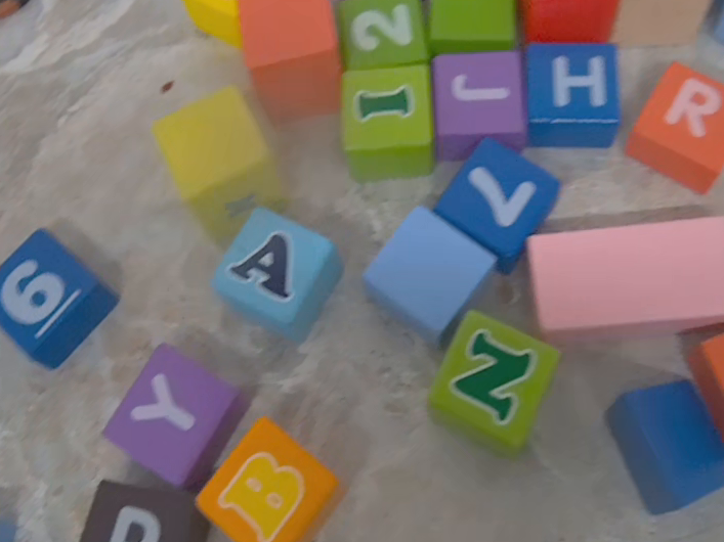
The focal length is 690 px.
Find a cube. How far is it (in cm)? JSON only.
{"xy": [44, 295], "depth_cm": 21.9}
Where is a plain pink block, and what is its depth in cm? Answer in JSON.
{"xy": [624, 282], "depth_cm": 20.6}
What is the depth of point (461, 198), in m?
0.22
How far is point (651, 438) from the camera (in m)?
0.18
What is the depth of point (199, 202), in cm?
21.4
